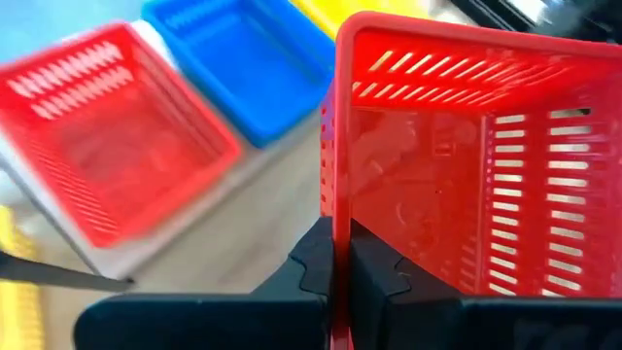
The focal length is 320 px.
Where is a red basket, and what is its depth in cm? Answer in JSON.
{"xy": [123, 144], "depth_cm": 27.8}
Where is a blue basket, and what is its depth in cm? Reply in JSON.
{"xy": [254, 52], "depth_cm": 34.4}
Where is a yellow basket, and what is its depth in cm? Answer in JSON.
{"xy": [20, 297], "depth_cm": 23.7}
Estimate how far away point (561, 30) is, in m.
0.499
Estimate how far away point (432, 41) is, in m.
0.100
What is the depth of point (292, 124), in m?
0.297
